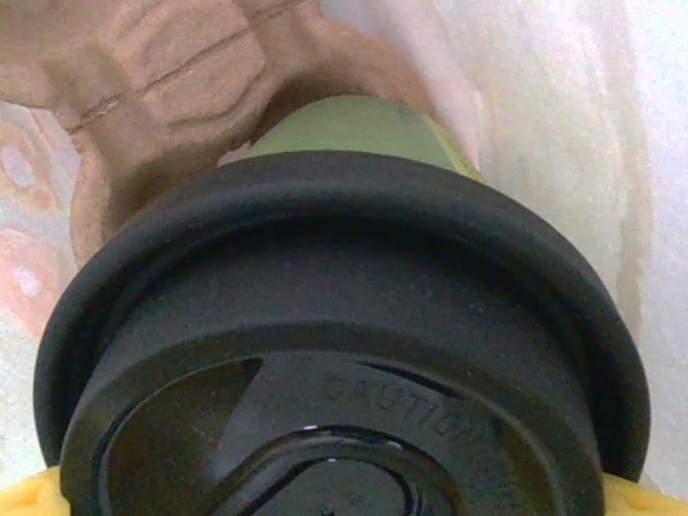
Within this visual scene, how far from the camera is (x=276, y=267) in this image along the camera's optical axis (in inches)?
2.78

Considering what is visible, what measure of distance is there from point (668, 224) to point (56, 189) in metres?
0.213

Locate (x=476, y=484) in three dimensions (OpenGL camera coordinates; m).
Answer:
(0.016, -0.028, -0.075)

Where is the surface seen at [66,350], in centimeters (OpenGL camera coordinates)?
(-3.8, -1.3, -8.6)

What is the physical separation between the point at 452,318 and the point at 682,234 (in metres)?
0.190

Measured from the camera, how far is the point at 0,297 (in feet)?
0.752

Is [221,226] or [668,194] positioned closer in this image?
[221,226]

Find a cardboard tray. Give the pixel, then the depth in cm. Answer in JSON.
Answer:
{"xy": [147, 7], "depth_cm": 14.6}

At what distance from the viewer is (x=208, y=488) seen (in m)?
0.080

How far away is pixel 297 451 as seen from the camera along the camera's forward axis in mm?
73

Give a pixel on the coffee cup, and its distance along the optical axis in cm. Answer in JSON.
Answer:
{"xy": [339, 420], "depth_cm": 7.3}

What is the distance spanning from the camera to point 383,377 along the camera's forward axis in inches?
2.72

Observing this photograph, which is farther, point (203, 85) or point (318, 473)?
point (203, 85)

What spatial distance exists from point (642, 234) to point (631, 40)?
67 millimetres

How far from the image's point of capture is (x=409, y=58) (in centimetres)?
19.5

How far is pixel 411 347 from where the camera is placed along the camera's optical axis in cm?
6.3

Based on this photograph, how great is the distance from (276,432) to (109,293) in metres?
0.029

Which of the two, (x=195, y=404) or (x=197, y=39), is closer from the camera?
(x=195, y=404)

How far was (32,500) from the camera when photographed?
0.255 ft
